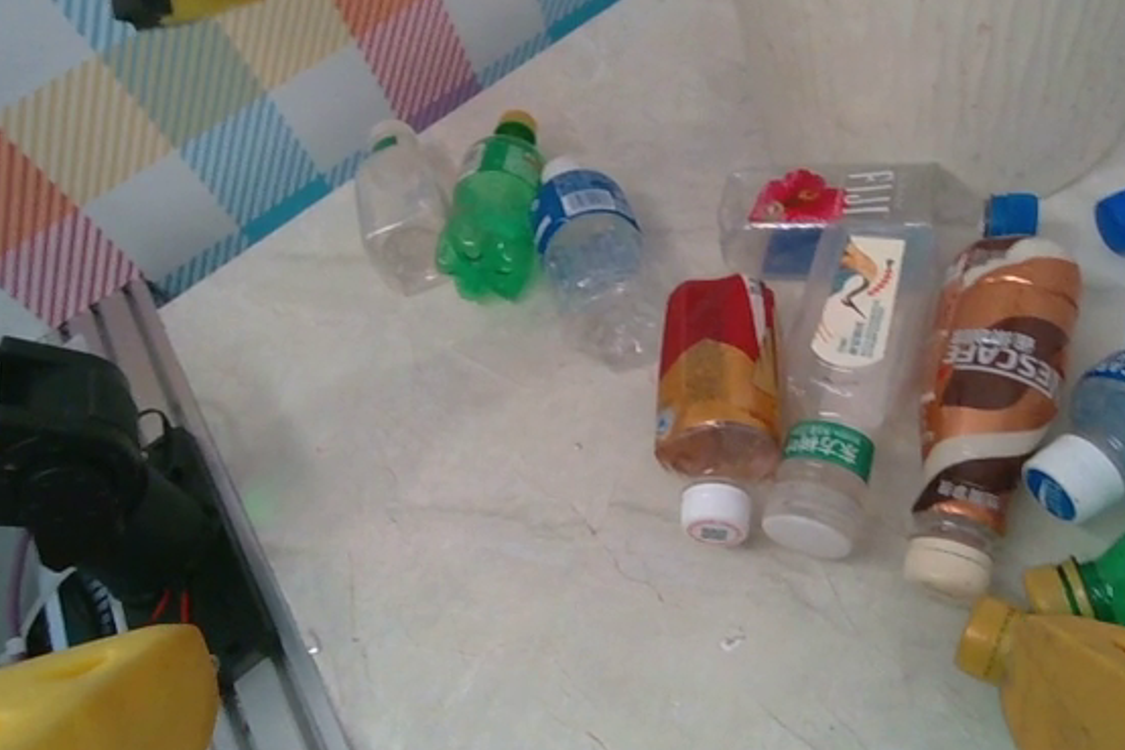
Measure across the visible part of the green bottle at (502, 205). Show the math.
Actual size: about 5.1 cm
Edges: (453, 202), (529, 208)
Size in pixels = sqrt((529 - 453)^2 + (208 - 202)^2) = 76 px
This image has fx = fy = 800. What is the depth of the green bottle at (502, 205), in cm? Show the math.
Distance from the camera = focal length * actual size / size in pixels = 800 * 5.1 / 76 = 53.7 cm
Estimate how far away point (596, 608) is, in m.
0.38
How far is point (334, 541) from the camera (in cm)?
44.6
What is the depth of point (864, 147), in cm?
43.8
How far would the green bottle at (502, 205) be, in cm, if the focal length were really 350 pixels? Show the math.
Distance from the camera = focal length * actual size / size in pixels = 350 * 5.1 / 76 = 23.5 cm
